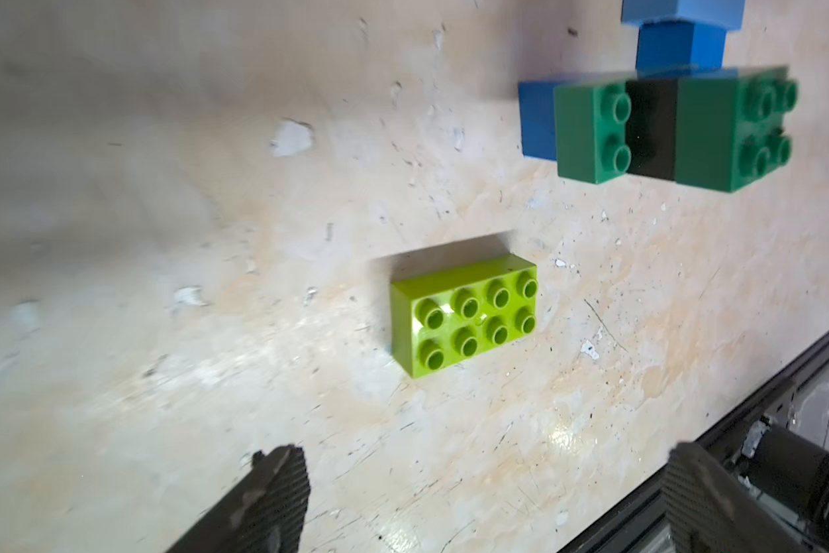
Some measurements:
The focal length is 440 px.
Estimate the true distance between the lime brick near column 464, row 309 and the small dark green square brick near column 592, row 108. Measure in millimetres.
87 mm
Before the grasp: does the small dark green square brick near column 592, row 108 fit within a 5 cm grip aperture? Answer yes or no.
yes
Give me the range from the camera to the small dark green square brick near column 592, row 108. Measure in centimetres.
15 cm
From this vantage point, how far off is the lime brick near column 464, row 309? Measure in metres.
0.18 m
